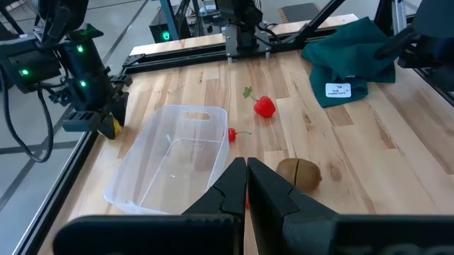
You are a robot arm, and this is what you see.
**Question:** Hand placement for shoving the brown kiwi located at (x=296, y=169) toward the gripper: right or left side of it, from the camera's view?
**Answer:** Right.

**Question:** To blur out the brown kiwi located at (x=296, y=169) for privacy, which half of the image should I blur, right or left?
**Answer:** Right.

